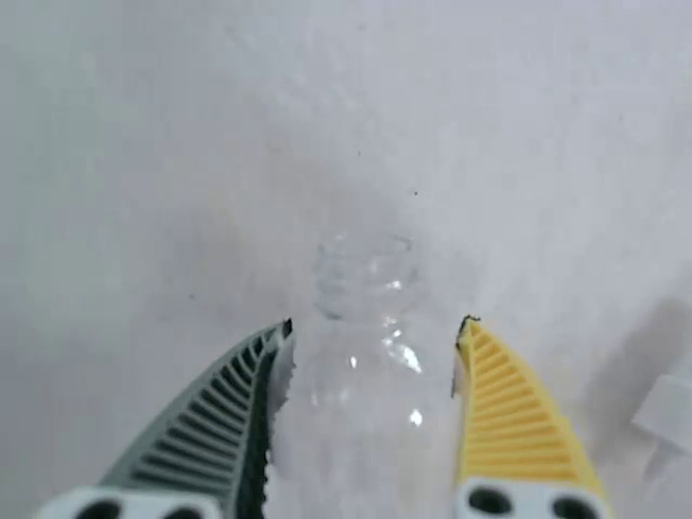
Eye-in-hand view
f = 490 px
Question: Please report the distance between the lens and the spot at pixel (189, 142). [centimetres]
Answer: 12.5 centimetres

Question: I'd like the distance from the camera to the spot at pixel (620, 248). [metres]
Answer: 0.144 metres

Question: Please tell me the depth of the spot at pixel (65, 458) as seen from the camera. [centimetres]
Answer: 13.2 centimetres

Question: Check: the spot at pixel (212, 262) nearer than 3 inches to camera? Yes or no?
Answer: no

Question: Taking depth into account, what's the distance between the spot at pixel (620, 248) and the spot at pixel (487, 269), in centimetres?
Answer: 4.0 centimetres

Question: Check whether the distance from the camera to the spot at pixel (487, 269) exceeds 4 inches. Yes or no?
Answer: yes

